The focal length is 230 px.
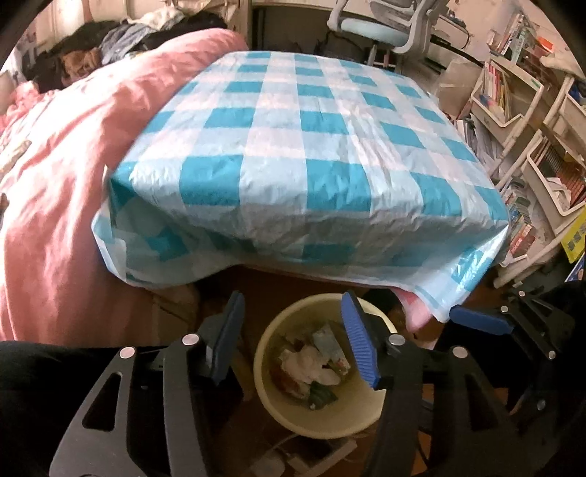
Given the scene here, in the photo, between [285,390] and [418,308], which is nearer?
[418,308]

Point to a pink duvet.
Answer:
(55, 183)

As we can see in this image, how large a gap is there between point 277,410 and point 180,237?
0.254 meters

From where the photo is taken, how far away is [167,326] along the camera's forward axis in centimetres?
30.7

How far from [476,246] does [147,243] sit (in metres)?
0.402

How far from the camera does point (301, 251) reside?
9.92 inches

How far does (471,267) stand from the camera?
0.234 metres

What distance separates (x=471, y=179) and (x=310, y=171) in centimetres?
22.8

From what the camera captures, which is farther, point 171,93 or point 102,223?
point 171,93

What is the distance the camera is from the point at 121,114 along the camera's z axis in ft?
0.650

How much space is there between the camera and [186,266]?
25.3 cm

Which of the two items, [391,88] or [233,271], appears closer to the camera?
[391,88]

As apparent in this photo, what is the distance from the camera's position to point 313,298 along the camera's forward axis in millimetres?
312

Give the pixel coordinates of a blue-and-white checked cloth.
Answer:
(311, 146)

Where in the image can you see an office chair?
(385, 22)

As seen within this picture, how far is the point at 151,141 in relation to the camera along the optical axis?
205 millimetres

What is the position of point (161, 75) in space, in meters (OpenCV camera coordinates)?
(-0.233, -0.293, 0.274)

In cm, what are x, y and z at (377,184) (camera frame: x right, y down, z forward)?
(7.8, -4.9, 19.2)

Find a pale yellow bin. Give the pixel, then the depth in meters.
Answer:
[265,389], 0.248 meters

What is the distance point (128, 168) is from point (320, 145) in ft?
0.663

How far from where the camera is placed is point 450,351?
63mm
